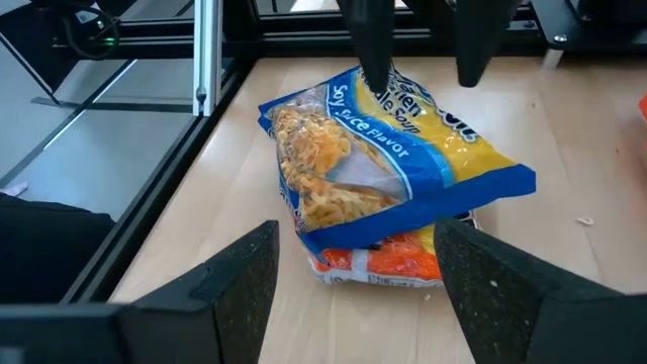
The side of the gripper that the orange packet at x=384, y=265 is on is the right.
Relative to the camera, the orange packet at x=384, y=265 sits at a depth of 15.4 centimeters.
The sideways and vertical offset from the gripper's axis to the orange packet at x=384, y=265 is 1.8 centimeters to the right and 3.5 centimeters down.
